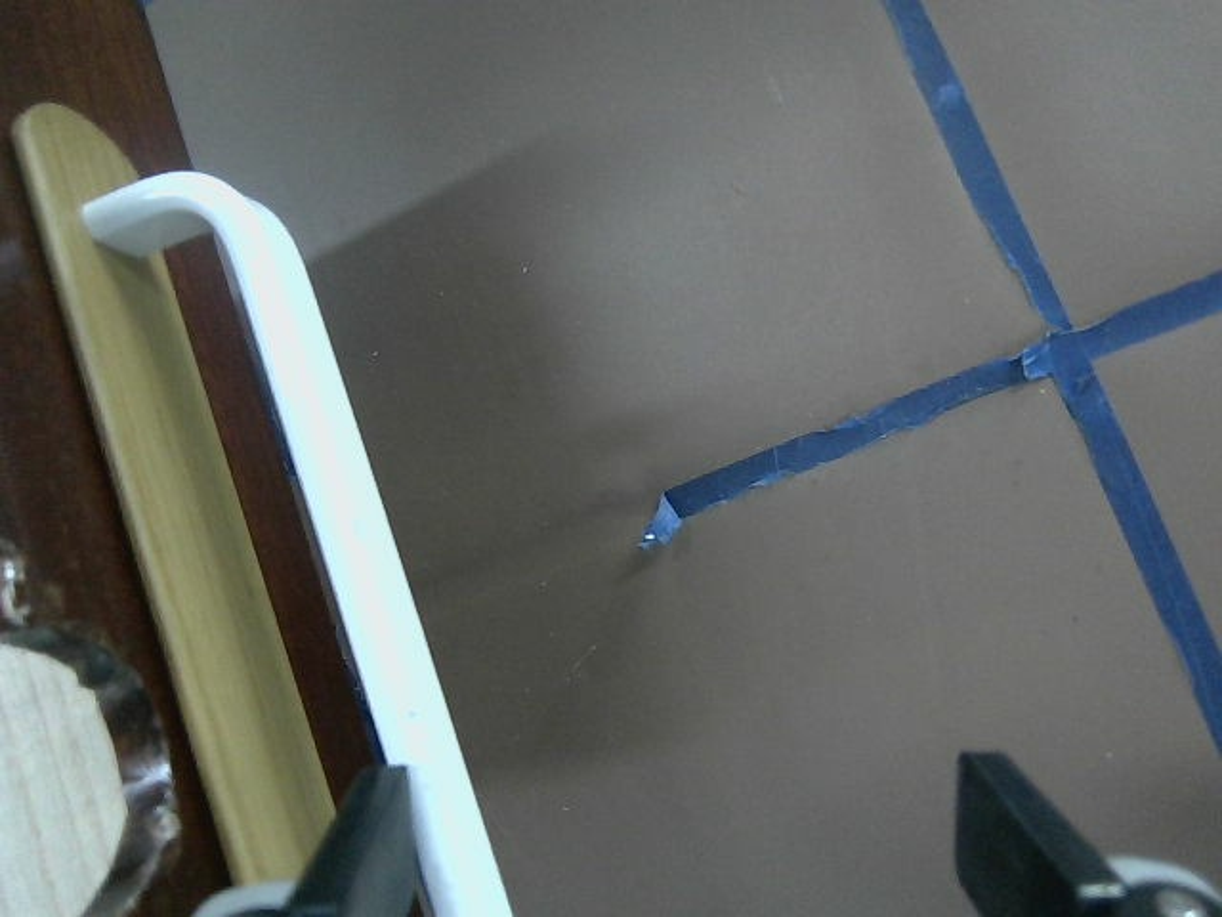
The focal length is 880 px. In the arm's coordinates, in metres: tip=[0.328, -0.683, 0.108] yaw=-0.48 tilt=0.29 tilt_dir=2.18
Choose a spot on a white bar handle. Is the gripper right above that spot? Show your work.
White bar handle: pixel (172, 209)
Going straight down, the gripper lands at: (751, 668)
Gap right in the picture ~ -0.085 m
Gap up in the picture ~ 0.106 m
Picture right, in the arm's axes = (cos(yaw), sin(yaw)) = (cos(-0.48), sin(-0.48)) = (0.887, -0.462)
Picture up, in the arm's axes = (-sin(yaw), cos(yaw)) = (0.462, 0.887)
Move = gap right * picture right + gap up * picture up = -0.085 * (0.887, -0.462) + 0.106 * (0.462, 0.887) = (-0.026, 0.133) m
Goal = tip + move = (0.328, -0.683) + (-0.026, 0.133) = (0.302, -0.550) m
Distance to move = sqrt((-0.026)**2 + 0.133**2) = 0.136 m
Lined up (within 0.02 m)? 0.136 >= 0.02, so no
